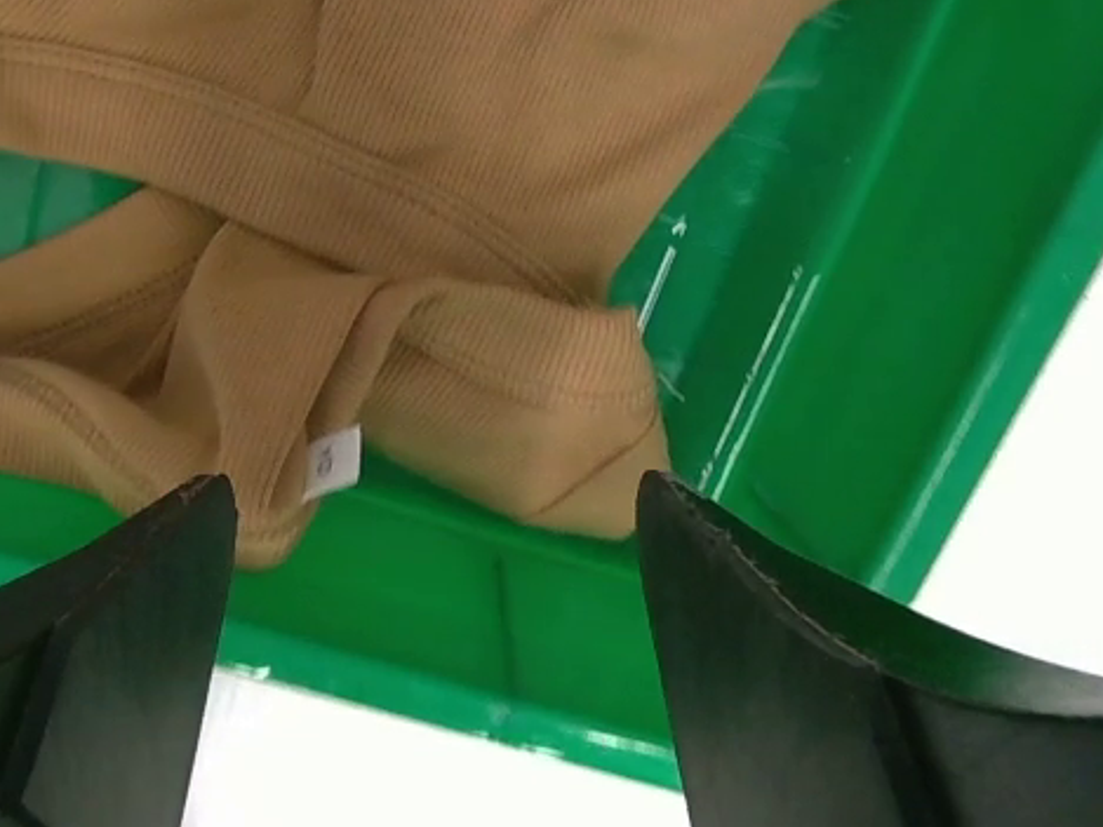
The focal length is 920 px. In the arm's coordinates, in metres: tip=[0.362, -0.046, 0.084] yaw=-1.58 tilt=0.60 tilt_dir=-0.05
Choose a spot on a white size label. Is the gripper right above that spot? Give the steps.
White size label: at (337, 452)
Where the gripper would land: (429, 412)
Offset right in the image ≈ -0.017 m
Offset up in the image ≈ 0.000 m
Image right, in the arm's axes = (cos(yaw), sin(yaw)) = (cos(-1.58), sin(-1.58)) = (-0.009, -1.000)
Image up, in the arm's axes = (-sin(yaw), cos(yaw)) = (1.000, -0.009)
Move = offset right × image right + offset up × image up = -0.017 × (-0.009, -1.000) + 0.000 × (1.000, -0.009) = (0.000, 0.017) m
New position = tip + move = (0.362, -0.046) + (0.000, 0.017) = (0.362, -0.029) m
Distance to move = √(0.000² + 0.017²) = 0.017 m
Lined up (within 0.02 m)? 0.017 < 0.02, so yes
